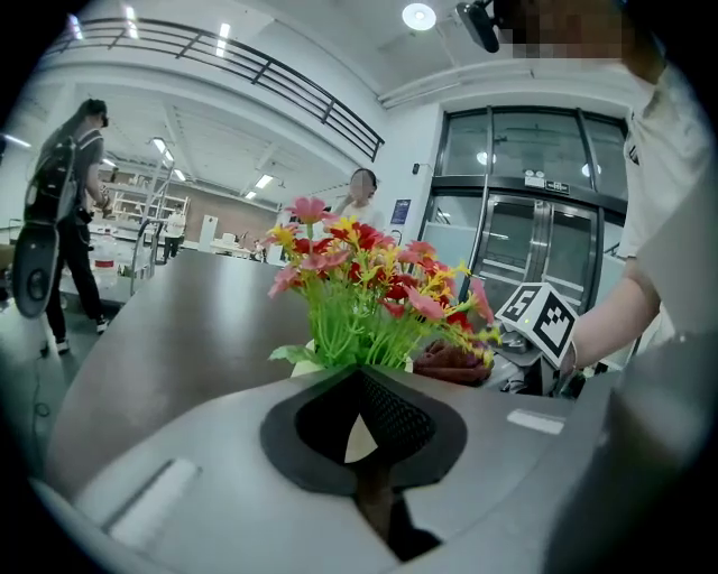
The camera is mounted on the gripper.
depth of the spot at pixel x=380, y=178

Roughly 293.0 cm.

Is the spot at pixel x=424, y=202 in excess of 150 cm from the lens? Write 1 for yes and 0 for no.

1

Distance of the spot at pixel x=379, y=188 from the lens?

Roughly 292.6 cm.

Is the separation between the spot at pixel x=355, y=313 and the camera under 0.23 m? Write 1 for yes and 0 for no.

1

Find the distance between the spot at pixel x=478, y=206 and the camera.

Roughly 212.8 cm.

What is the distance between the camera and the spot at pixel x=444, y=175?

Roughly 244.4 cm.

